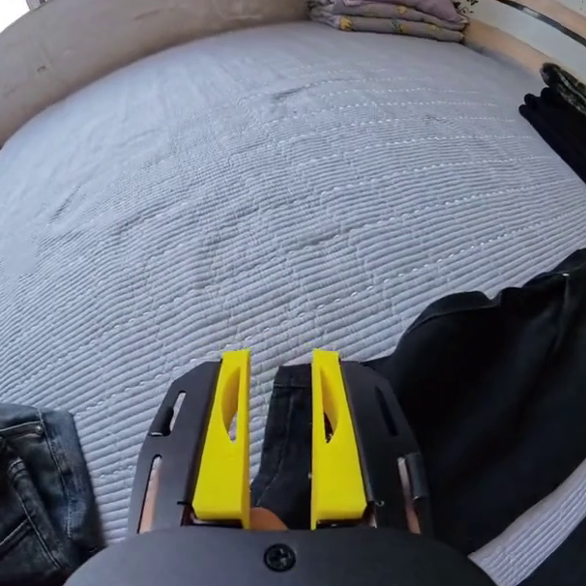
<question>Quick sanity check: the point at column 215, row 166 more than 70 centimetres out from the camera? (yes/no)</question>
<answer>No.</answer>
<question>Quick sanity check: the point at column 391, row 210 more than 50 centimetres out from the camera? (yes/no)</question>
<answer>No.</answer>
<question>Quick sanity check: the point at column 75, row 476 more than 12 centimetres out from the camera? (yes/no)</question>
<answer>Yes.</answer>
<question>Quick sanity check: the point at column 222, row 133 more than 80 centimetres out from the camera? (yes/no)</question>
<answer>No.</answer>
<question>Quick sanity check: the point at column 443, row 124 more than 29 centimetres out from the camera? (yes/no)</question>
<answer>Yes.</answer>
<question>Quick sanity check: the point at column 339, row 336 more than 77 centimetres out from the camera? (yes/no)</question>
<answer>No.</answer>
